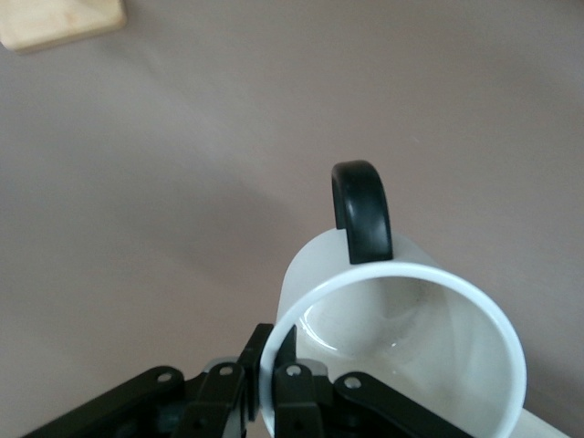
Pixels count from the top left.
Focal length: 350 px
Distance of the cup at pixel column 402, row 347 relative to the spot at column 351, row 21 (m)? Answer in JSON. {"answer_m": 0.363}
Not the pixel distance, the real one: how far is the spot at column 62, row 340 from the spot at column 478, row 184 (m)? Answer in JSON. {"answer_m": 0.537}
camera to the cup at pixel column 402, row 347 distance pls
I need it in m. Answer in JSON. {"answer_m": 0.201}
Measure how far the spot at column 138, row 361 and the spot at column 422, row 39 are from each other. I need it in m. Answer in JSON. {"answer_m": 0.507}
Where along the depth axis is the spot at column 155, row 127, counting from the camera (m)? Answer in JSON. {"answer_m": 0.429}
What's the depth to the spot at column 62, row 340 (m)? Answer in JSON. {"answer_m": 0.444}
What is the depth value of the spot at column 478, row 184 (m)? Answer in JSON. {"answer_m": 0.389}
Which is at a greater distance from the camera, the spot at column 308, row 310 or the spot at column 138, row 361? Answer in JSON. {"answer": "spot at column 138, row 361"}
